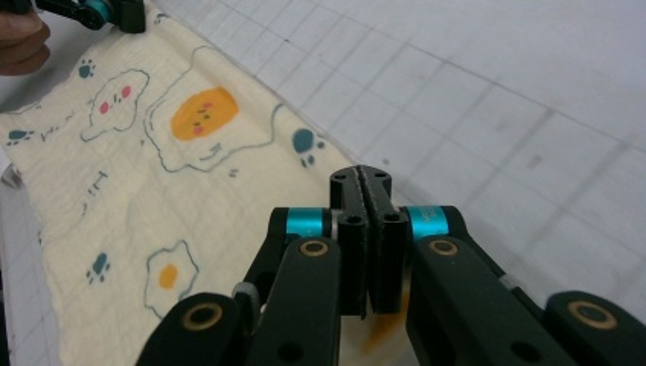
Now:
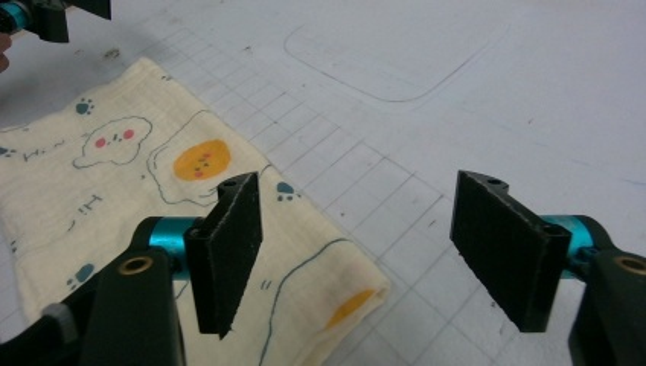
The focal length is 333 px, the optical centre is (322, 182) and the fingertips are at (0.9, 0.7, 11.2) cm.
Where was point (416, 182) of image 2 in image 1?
[502, 93]
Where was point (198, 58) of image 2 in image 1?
out of view
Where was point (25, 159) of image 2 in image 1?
[42, 139]
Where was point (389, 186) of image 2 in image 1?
[455, 107]
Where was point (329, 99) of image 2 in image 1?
out of view
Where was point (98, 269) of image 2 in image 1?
[111, 258]
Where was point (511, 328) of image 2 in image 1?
out of view
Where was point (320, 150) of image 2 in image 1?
[348, 68]
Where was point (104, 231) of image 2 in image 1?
[112, 212]
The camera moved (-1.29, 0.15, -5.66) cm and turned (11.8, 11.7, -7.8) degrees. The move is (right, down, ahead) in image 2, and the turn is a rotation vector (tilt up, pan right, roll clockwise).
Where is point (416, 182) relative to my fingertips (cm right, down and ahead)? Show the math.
Match in image 1: (502, 93)
Lens distortion: small
Without the rotation = (502, 93) rotated by (-11.8, -11.7, 7.8) degrees = (423, 186)
Disparity in x = 423 − 416 = 7 px, too small to triangulate
Depth ≈ 17.4 cm
Right of the camera = (x − centre x) × depth / focal length = (416 − 322) × 17.4 / 333 = 4.9 cm
Down from the camera = (y − centre y) × depth / focal length = (182 − 182) × 17.4 / 333 = 0.0 cm
From the fingertips = (right, down, depth) − fingertips = (4.9, 0.0, 17.4) − (0.9, 0.7, 11.2) = (4.0, -0.7, 6.2) cm
Would closing now pinch that exact spot? no
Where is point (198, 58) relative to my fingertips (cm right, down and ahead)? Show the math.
Match in image 1: out of view, so can't triangulate
Depth ≈ 29.5 cm
Right of the camera ≈ -11.1 cm
Down from the camera ≈ -11.1 cm
From the fingertips = (right, down, depth) − fingertips = (-11.1, -11.1, 29.5) − (0.9, 0.7, 11.2) = (-12.0, -11.8, 18.3) cm
Would closing now pinch that exact spot? no
